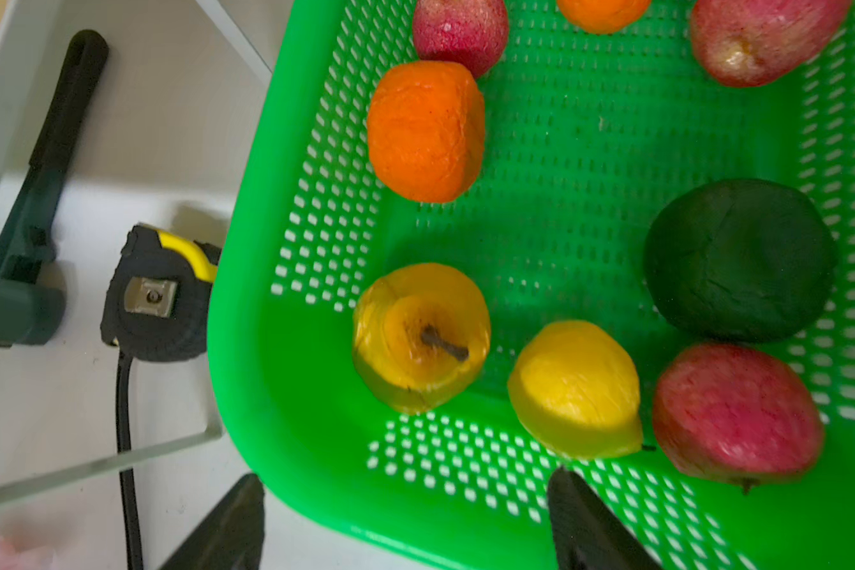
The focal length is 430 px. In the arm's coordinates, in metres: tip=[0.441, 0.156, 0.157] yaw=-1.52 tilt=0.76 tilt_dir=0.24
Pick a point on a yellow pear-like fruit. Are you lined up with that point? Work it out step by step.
Yellow pear-like fruit: at (421, 339)
Going straight down, the gripper lands at: (438, 447)
Gap right in the picture ≈ -0.003 m
Gap up in the picture ≈ 0.037 m
Picture right, in the arm's axes = (cos(yaw), sin(yaw)) = (cos(-1.52), sin(-1.52)) = (0.051, -0.999)
Picture up, in the arm's axes = (-sin(yaw), cos(yaw)) = (0.999, 0.051)
Move = gap right * picture right + gap up * picture up = -0.003 * (0.051, -0.999) + 0.037 * (0.999, 0.051) = (0.037, 0.005) m
Target = tip + move = (0.441, 0.156) + (0.037, 0.005) = (0.478, 0.161) m
Distance to move = sqrt(0.037^2 + 0.005^2) = 0.037 m
Lined up (within 0.02 m)? 0.037 >= 0.02, so no
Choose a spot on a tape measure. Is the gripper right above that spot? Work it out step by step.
Tape measure: at (158, 299)
Going straight down, the gripper lands at: (438, 447)
Gap right in the picture ≈ -0.160 m
Gap up in the picture ≈ 0.065 m
Picture right, in the arm's axes = (cos(yaw), sin(yaw)) = (cos(-1.52), sin(-1.52)) = (0.051, -0.999)
Picture up, in the arm's axes = (-sin(yaw), cos(yaw)) = (0.999, 0.051)
Move = gap right * picture right + gap up * picture up = -0.160 * (0.051, -0.999) + 0.065 * (0.999, 0.051) = (0.057, 0.163) m
Target = tip + move = (0.441, 0.156) + (0.057, 0.163) = (0.498, 0.319) m
Distance to move = sqrt(0.057^2 + 0.163^2) = 0.173 m
Lined up (within 0.02 m)? 0.173 >= 0.02, so no
